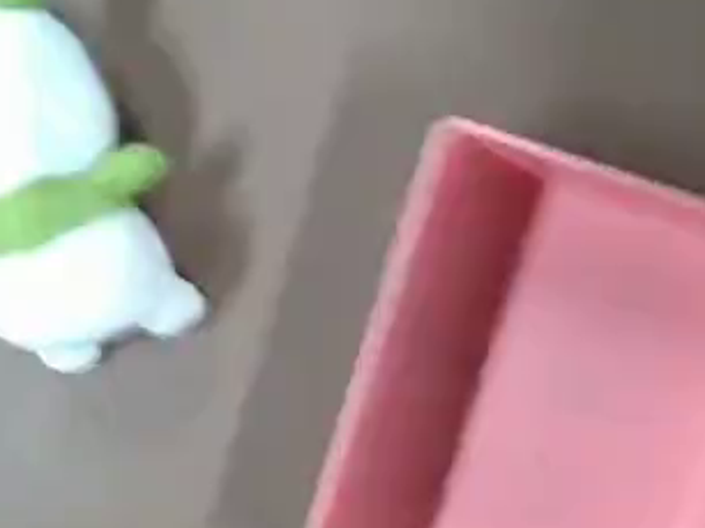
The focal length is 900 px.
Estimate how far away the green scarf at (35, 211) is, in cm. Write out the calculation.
Actual size ≈ 3.2 cm
Edge pixels: (25, 188), (48, 240)
Size in the image = √((48 − 25)² + (240 − 188)²) = 57 px
Depth = focal length × actual size / size in the image = 900 × 3.2 / 57 = 50.5 cm
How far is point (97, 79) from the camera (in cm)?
52.4
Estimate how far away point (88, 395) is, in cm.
58.6
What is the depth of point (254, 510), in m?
0.59
